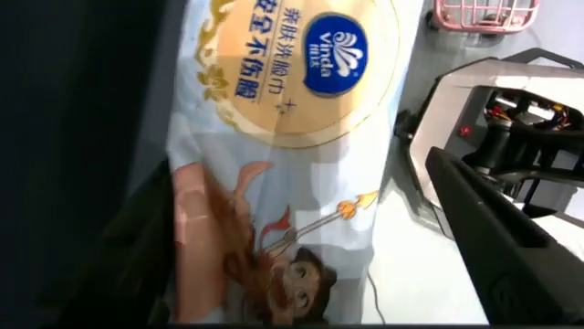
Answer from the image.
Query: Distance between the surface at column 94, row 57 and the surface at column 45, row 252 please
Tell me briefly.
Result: Roughly 0.150 metres.
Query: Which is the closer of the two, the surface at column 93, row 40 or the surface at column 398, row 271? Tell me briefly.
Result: That's the surface at column 93, row 40.
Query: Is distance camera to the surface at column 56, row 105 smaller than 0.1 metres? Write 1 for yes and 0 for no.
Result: 0
